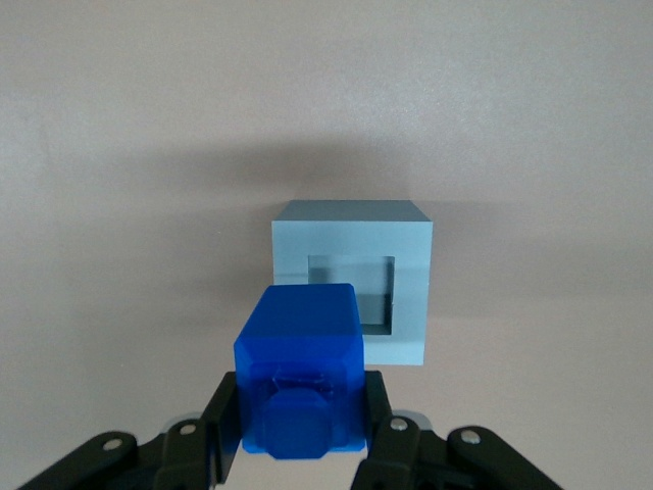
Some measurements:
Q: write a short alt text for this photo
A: a black gripper holds a glossy blue block in front of a pale blue square block with a recess.
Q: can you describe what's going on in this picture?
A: a black two-fingered gripper reaches in from the bottom with a shiny deep blue block between its fingers. just beyond it is a light blue square block with a square recess in its face. the background is a plain, pale surface with soft shadows.
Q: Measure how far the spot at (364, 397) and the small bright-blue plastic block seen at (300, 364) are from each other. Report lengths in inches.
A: approx. 1 inch
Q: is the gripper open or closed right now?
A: closed around a blue block
